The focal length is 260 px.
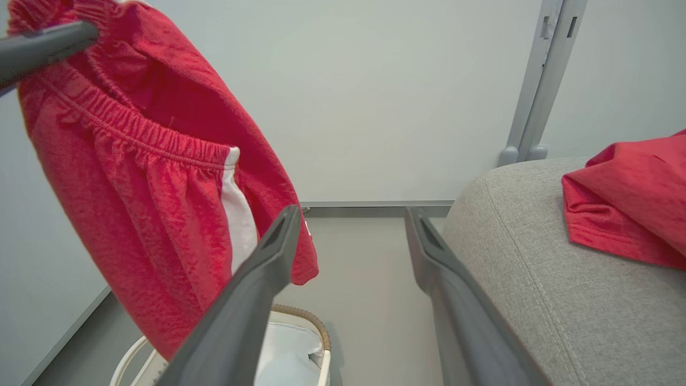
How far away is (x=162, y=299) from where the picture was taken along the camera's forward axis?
6.85 inches

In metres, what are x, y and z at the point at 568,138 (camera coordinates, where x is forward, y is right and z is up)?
(0.583, 0.513, 0.122)

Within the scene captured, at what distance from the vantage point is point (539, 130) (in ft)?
1.907

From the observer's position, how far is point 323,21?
0.506 m

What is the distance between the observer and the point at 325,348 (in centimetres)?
36.9

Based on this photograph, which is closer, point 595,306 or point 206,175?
point 206,175

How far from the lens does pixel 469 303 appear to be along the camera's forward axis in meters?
0.065

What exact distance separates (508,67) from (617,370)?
1.754ft

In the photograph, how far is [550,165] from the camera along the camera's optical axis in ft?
1.124

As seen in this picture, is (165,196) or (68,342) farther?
(68,342)

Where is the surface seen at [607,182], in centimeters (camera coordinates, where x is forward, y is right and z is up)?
(22.1, 23.1, 0.8)

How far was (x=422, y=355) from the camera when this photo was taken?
19.00 inches

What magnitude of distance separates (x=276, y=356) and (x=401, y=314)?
260 mm

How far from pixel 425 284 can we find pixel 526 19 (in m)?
0.606

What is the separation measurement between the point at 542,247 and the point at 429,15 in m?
0.449

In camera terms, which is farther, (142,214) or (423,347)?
(423,347)

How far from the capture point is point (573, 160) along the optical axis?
1.141 ft
